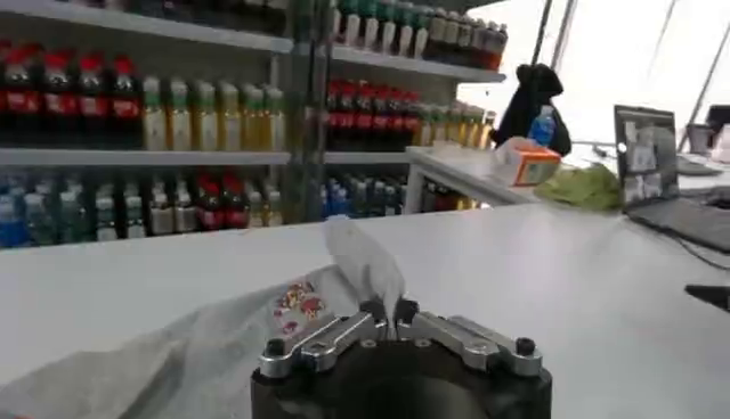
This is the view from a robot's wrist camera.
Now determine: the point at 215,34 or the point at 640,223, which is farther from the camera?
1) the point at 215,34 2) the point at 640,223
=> 1
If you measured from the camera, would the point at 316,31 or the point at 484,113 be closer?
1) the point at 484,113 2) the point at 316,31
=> 2
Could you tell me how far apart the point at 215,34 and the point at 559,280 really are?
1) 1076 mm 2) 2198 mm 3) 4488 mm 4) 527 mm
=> 1
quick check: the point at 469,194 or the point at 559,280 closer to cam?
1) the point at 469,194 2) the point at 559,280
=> 2
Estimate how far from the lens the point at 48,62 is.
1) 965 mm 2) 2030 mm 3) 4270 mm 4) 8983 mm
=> 1
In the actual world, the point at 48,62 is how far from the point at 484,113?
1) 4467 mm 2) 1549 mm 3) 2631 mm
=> 2
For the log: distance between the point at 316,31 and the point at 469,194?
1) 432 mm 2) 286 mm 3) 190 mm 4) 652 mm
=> 4
